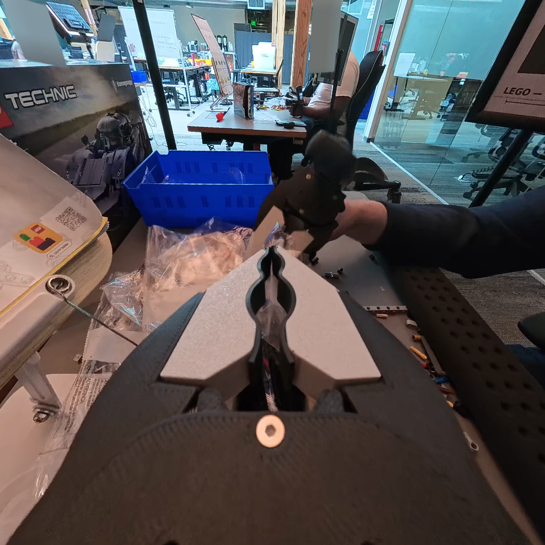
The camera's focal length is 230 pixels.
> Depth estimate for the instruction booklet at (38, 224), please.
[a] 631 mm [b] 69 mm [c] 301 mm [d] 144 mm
[d]
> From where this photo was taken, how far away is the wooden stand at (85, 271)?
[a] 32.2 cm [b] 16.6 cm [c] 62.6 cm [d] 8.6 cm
[b]
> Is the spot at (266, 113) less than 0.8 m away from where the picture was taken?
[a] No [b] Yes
[a]
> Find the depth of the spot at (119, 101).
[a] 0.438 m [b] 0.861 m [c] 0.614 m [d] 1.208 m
[a]
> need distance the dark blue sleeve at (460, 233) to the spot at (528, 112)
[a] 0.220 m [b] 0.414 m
[b]
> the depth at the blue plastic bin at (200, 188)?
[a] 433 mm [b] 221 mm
[a]
